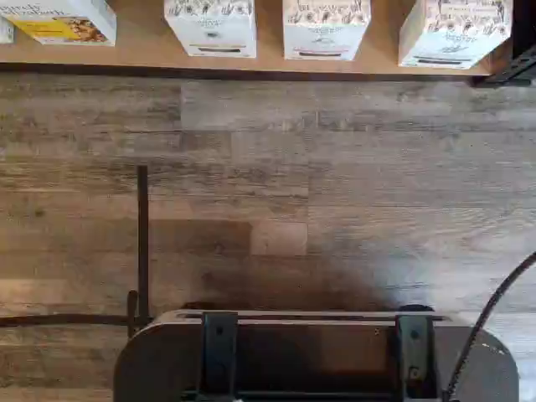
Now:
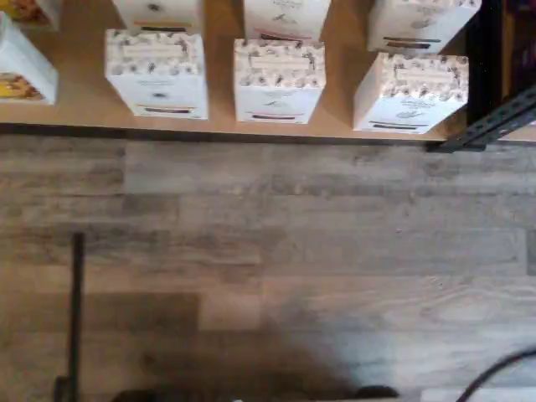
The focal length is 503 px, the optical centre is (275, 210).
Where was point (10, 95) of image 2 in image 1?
[77, 38]
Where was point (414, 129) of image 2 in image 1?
[459, 64]
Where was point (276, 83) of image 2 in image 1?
[323, 19]
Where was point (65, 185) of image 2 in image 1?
[129, 122]
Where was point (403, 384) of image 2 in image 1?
[440, 305]
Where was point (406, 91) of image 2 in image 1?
[450, 25]
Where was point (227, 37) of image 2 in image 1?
out of view
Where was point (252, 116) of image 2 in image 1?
[299, 54]
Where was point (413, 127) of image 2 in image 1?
[457, 62]
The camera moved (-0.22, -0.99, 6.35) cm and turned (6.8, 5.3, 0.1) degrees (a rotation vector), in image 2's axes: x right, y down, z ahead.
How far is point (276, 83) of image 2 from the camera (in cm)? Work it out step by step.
In image 1: (323, 19)
Lens distortion: small
Without the rotation = (323, 19) rotated by (-6.8, -5.3, -0.1) degrees = (275, 85)
Parallax in y = 85 - 83 = 2 px, too small to triangulate
Depth ~ 67.4 cm
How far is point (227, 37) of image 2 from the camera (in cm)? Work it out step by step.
In image 1: out of view, so can't triangulate
Depth ~ 86.4 cm
